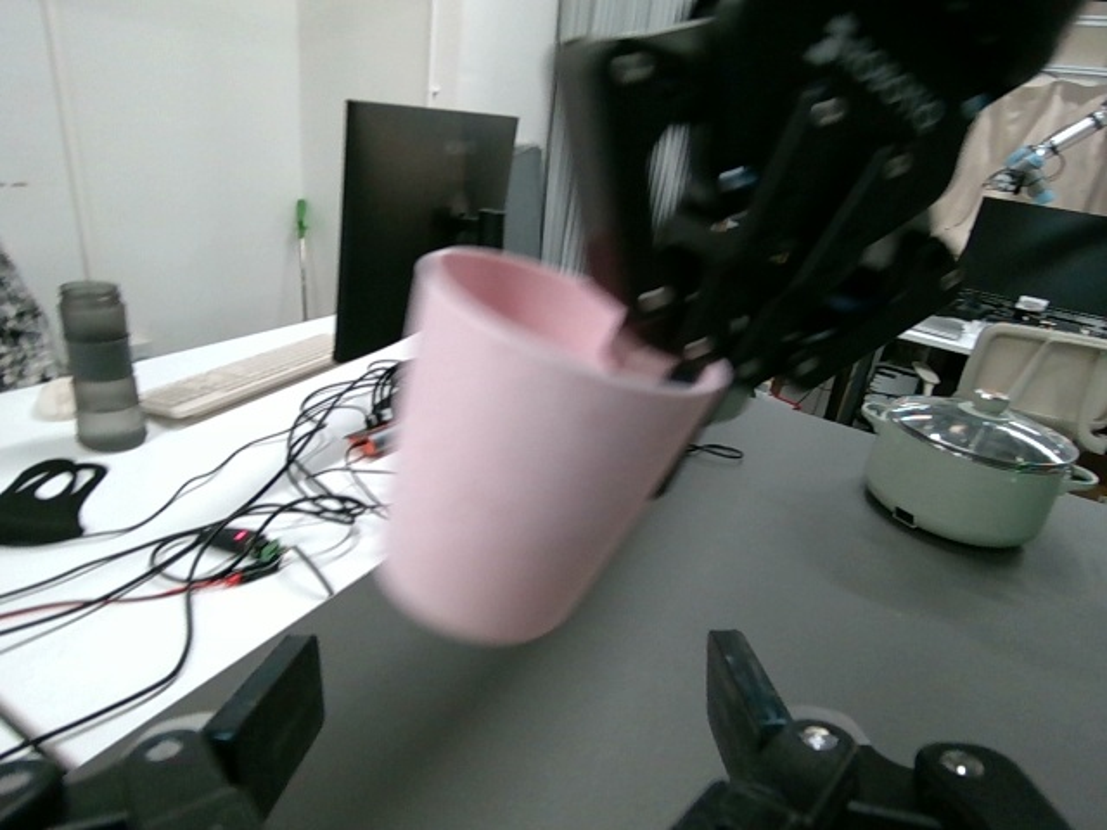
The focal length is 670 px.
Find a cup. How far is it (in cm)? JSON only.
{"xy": [521, 467], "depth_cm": 16.7}
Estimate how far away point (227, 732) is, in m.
0.115
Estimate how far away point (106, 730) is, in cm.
51.2
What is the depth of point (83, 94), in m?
1.843
